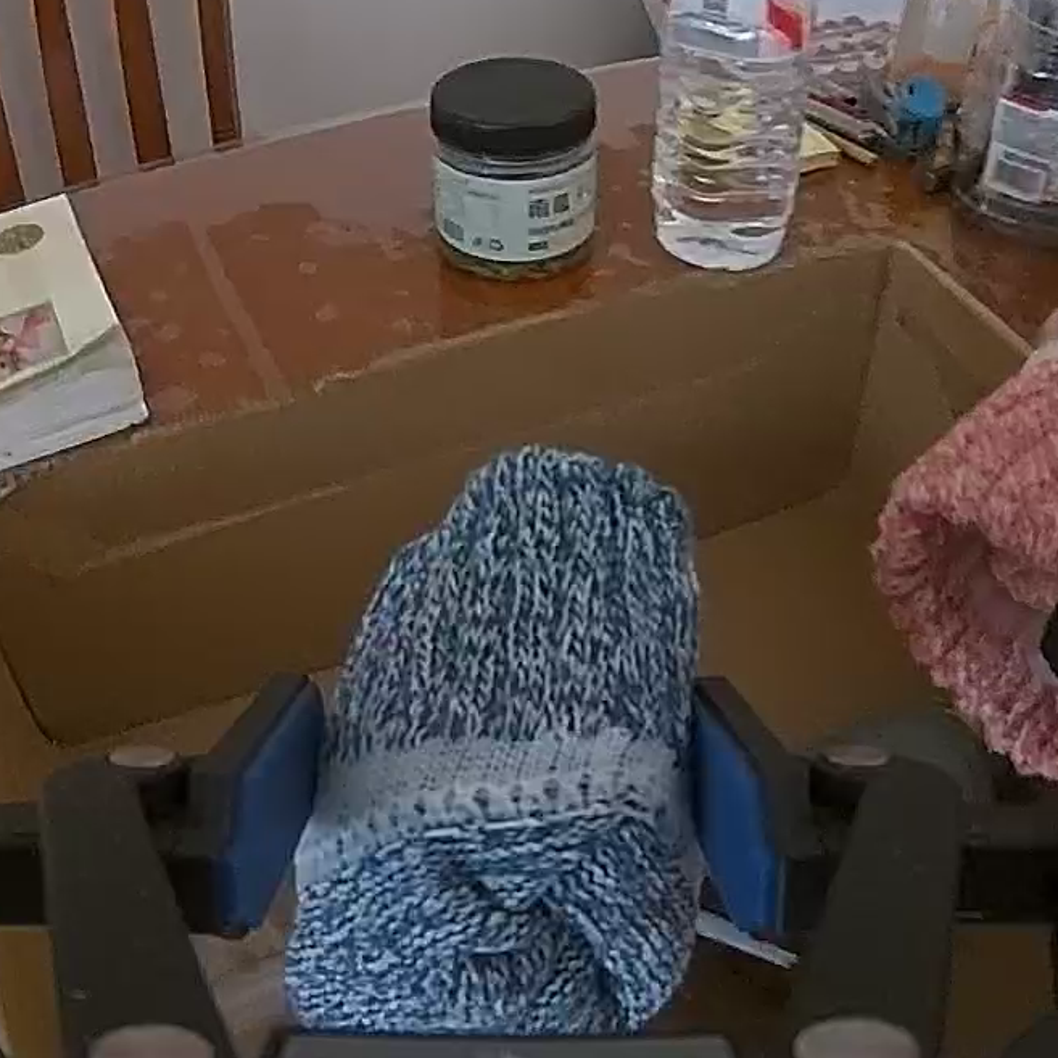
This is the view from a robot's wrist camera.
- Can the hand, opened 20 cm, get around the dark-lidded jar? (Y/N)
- Y.
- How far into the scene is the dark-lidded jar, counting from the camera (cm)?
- 47.6 cm.
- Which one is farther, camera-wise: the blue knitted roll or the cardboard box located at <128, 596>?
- The cardboard box.
